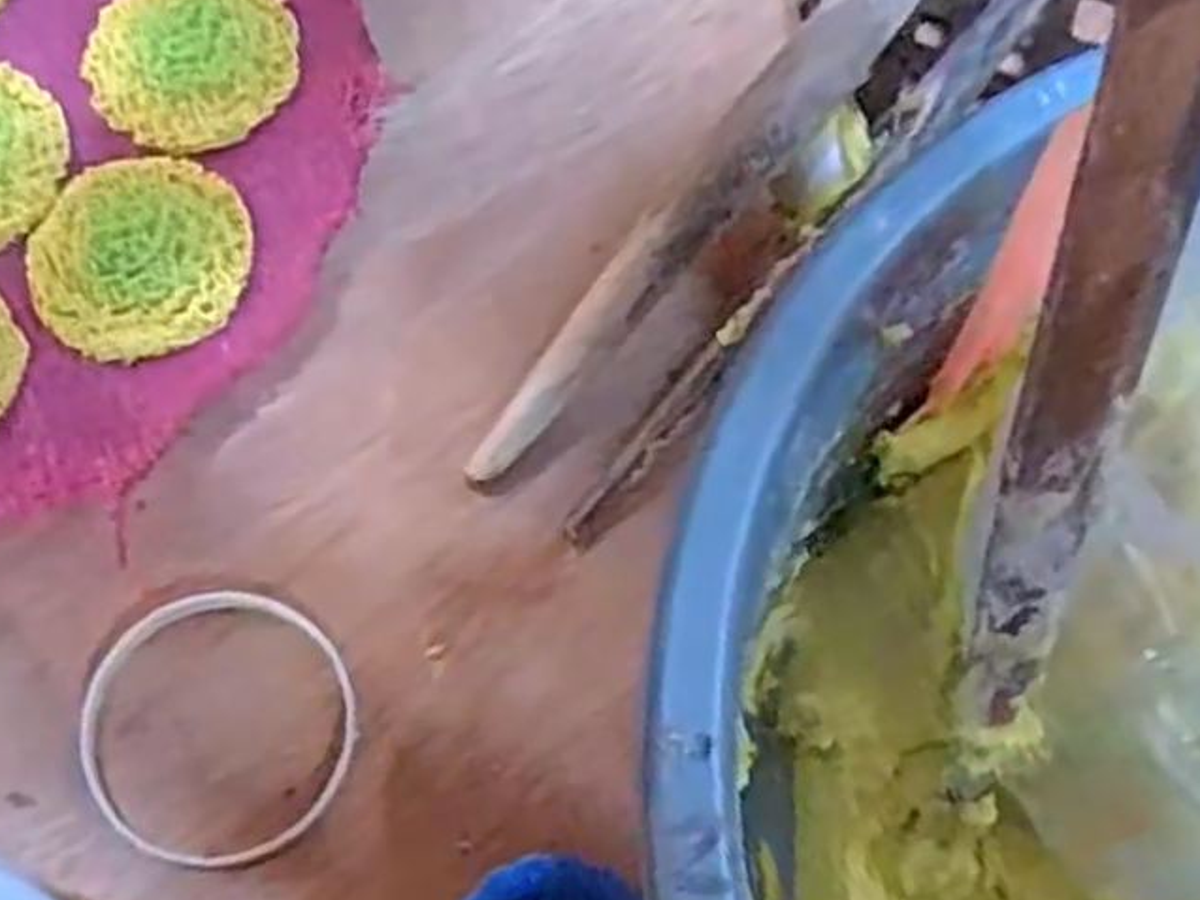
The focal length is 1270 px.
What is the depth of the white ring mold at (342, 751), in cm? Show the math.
Edge pixels: (77, 729), (360, 729)
Physical span ~ 9.4 cm
Span in pixels = 360 - 77 = 283 px
Distance from the camera = focal length * physical span / span in pixels = 1270 * 9.4 / 283 = 42.2 cm
